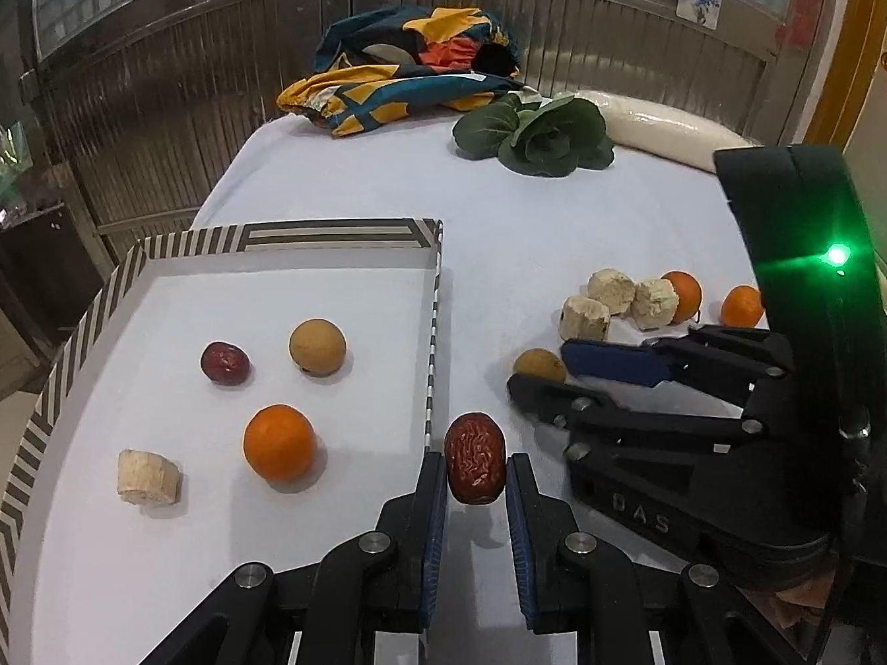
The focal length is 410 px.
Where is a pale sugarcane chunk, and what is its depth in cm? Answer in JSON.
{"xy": [583, 319], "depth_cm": 20.7}
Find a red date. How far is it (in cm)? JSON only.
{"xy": [472, 439], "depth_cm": 12.0}
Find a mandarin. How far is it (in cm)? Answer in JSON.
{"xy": [278, 435], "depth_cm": 14.5}
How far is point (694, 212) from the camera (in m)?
0.34
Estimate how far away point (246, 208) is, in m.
0.29
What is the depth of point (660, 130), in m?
0.38
